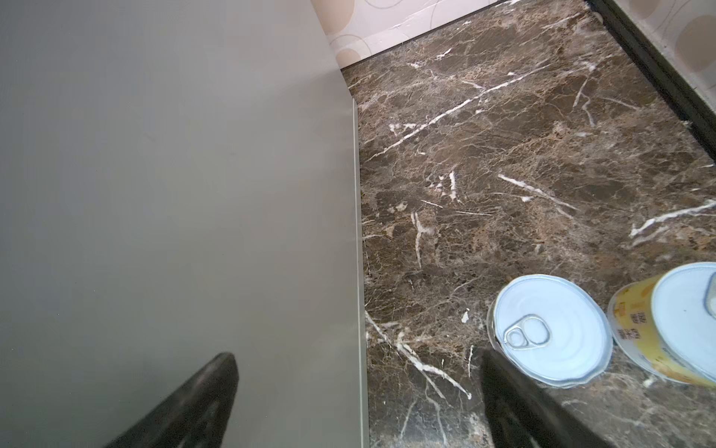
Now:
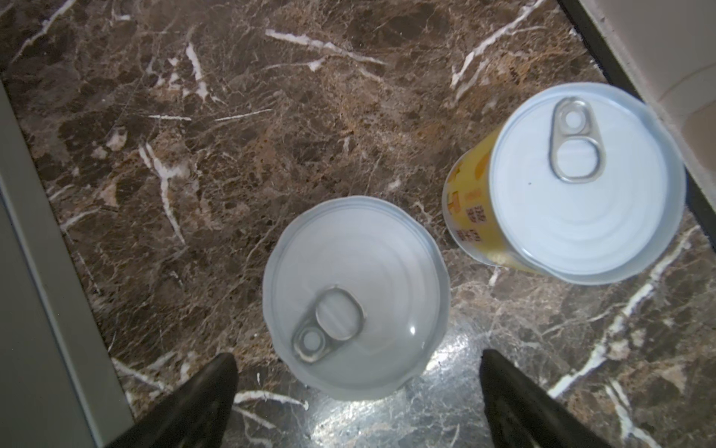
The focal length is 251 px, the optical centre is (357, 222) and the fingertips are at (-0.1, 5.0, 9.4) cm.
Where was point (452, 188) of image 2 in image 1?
[619, 300]
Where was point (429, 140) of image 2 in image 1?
[604, 264]
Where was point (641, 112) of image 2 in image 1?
out of view
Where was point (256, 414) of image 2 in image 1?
[434, 384]
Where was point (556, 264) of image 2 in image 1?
[709, 371]
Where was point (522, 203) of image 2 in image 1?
[677, 320]
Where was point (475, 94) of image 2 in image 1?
[651, 246]
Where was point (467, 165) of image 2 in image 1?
[635, 288]
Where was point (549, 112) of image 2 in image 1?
[708, 275]
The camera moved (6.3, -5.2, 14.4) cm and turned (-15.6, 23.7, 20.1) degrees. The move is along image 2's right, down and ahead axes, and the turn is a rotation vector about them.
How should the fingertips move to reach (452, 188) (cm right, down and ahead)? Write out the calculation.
In image 1: (619, 300)
Lens distortion: small, but non-square pixels can throw off triangulation
Estimated depth ≈ 14.5 cm
Right of the camera ≈ 5.5 cm
Down from the camera ≈ -1.8 cm
Offset = (right, down, depth) - fingertips = (5.5, -1.8, 14.5) - (-0.1, 5.0, 9.4) = (5.6, -6.8, 5.1) cm
Would closing now pinch that exact spot? no
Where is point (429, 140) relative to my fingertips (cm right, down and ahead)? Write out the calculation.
In image 1: (604, 264)
Lens distortion: small
Corrected for the turn = (604, 264) rotated by (15.6, -23.7, -20.1) degrees = (447, 141)
Parallax in x = 447 - 429 = 18 px
Pixels from centre = 447 - 357 = 90 px
Depth = (focal length × move right - pixels from centre × move ahead) / parallax = (251 × 6.3 - 90 × 14.4) / 18 = (1581.3 - 1296) / 18 = 285.3 / 18 = 15.9 cm
Right of the camera ≈ 4.6 cm
Down from the camera ≈ -4.8 cm
Offset = (right, down, depth) - fingertips = (4.6, -4.8, 15.9) - (-0.1, 5.0, 9.4) = (4.7, -9.8, 6.5) cm
Would closing now pinch that exact spot? no
